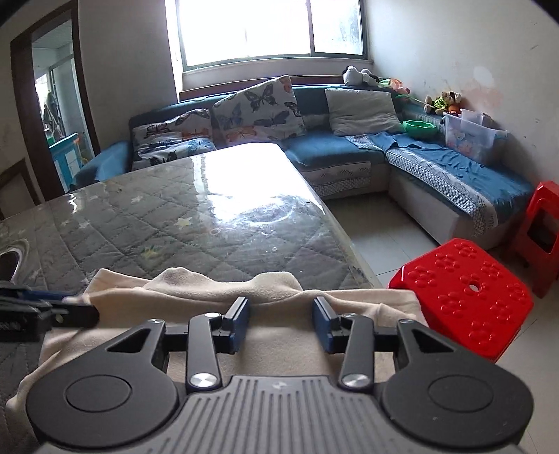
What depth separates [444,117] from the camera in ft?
4.555

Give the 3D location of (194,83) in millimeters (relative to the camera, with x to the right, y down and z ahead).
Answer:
(-848, -1567, 2126)

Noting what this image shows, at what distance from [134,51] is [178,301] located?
2223 mm

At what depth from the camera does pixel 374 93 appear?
175.7 cm

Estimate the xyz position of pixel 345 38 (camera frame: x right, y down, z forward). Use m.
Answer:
(0.728, -2.287, 2.187)

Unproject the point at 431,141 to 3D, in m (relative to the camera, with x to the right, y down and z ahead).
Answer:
(1.075, -0.721, 1.524)

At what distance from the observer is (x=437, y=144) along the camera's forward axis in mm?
1461

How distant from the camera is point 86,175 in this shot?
3.667ft

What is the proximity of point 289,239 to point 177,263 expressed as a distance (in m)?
0.111

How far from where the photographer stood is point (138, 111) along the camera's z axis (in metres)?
1.669

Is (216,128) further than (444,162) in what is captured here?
Yes

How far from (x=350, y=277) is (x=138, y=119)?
207.1 cm

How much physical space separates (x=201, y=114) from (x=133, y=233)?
1.688 m

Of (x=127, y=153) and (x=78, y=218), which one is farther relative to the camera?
(x=127, y=153)

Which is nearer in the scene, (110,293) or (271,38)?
(110,293)

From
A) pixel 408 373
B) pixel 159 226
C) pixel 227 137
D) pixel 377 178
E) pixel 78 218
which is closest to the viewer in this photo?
pixel 408 373

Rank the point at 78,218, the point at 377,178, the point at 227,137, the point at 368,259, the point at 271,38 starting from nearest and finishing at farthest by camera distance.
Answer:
1. the point at 78,218
2. the point at 368,259
3. the point at 377,178
4. the point at 227,137
5. the point at 271,38

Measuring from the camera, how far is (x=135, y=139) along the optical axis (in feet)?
5.212

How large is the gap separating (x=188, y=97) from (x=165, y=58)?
0.460 m

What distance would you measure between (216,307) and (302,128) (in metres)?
1.869

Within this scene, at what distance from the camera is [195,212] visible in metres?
0.314

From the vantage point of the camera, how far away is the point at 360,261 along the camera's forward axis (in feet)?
0.716

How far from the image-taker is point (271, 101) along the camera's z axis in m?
1.673
